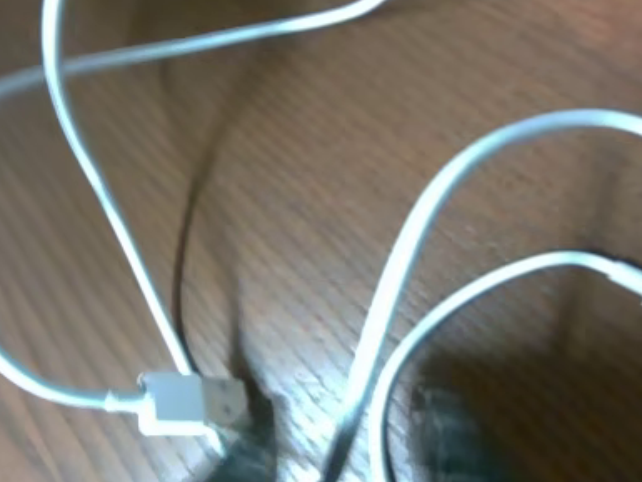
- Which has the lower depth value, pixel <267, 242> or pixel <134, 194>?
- Pixel <267, 242>
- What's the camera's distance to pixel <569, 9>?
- 13.0 cm
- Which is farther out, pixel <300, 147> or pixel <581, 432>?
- Pixel <300, 147>
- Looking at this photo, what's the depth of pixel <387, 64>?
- 14.6 cm
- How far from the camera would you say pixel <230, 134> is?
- 16.2 cm
